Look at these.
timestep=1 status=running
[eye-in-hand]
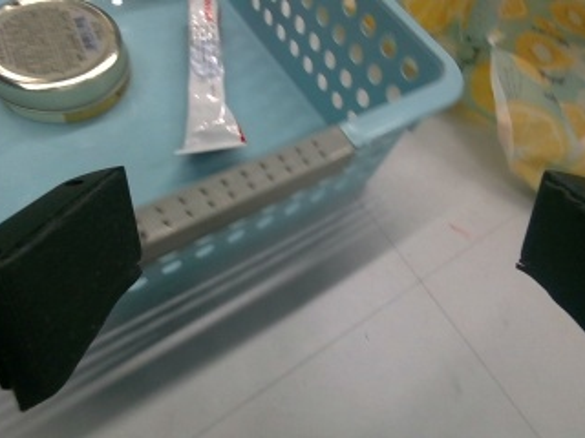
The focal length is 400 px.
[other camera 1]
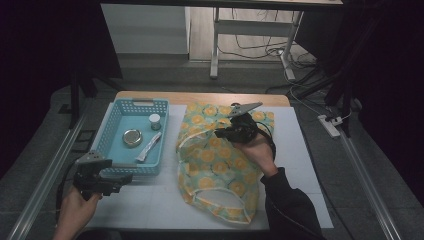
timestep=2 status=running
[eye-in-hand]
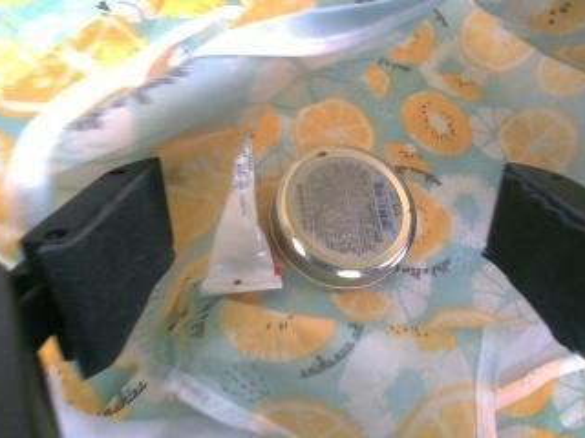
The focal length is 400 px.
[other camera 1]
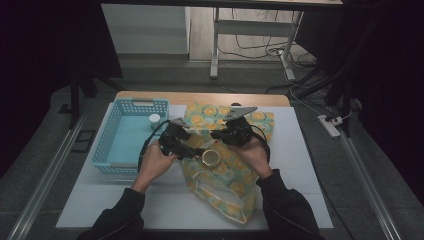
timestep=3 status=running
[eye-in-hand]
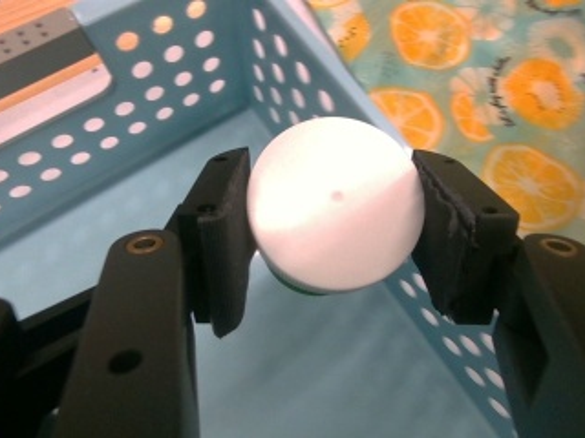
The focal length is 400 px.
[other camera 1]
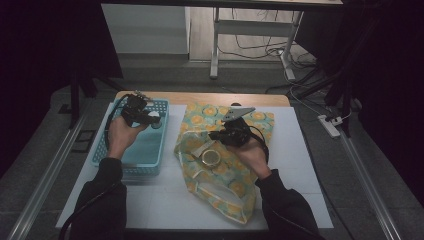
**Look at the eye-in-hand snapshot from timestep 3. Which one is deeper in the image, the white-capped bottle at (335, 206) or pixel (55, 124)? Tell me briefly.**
Pixel (55, 124), by depth.

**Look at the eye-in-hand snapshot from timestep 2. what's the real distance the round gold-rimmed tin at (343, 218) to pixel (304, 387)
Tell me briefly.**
Looks like 7.6 centimetres.

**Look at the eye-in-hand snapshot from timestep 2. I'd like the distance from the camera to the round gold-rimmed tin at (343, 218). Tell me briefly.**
Around 18.4 centimetres.

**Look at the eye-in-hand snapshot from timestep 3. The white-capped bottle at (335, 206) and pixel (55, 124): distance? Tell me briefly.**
Around 14.2 centimetres.

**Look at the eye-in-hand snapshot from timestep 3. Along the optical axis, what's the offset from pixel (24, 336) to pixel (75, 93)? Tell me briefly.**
15.8 centimetres behind.

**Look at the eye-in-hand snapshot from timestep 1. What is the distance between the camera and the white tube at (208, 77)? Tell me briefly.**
Estimated at 21.4 centimetres.

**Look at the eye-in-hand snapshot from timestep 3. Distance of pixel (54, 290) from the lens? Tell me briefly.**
Approximately 19.1 centimetres.

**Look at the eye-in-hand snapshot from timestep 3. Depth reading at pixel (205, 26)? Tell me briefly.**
I'd estimate 16.9 centimetres.

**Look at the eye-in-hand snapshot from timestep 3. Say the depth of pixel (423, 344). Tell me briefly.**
Approximately 18.7 centimetres.

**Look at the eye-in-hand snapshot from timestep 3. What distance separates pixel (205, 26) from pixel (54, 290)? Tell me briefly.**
The distance is about 14.1 centimetres.

